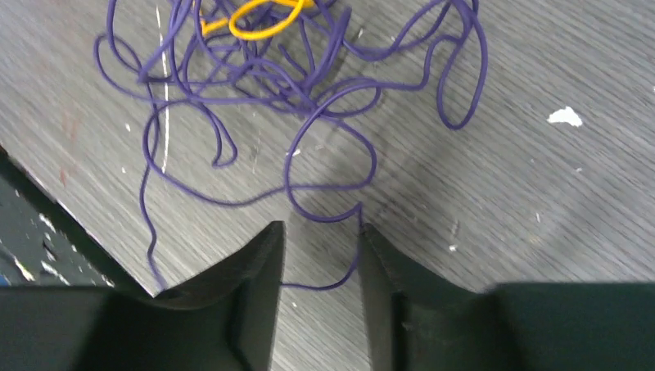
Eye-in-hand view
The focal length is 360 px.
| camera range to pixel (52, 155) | 20cm |
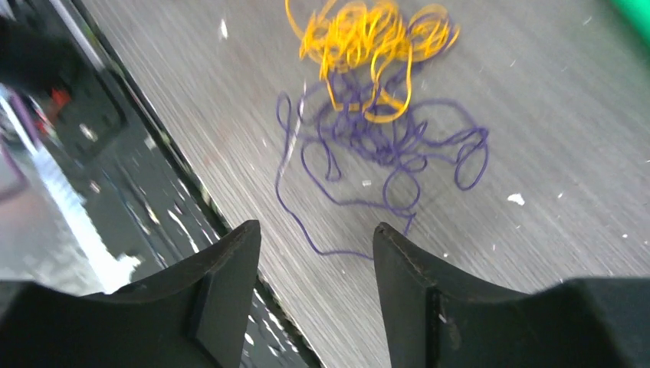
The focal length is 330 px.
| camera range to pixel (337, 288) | 26cm |
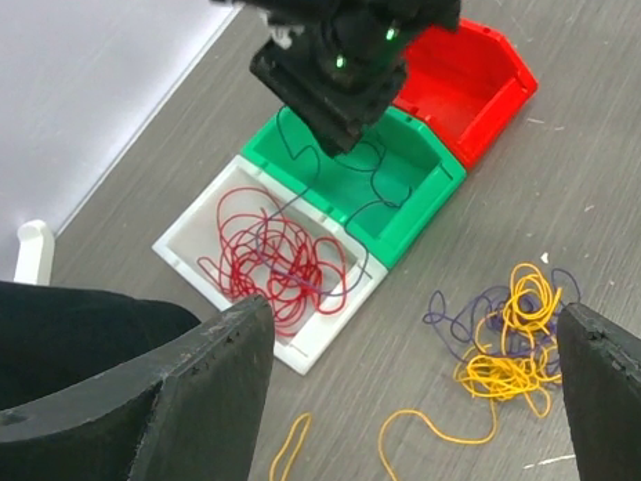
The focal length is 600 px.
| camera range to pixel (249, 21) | 80cm |
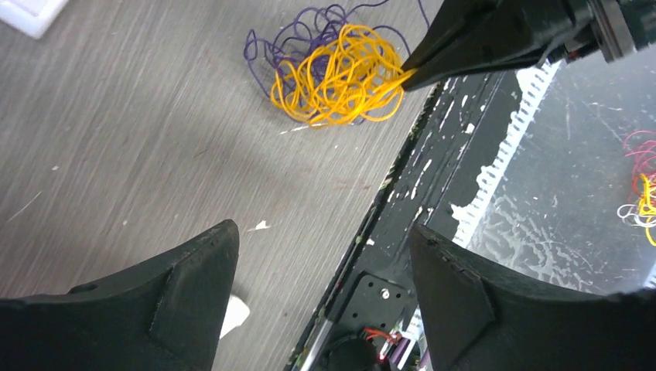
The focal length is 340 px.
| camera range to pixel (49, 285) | 31cm |
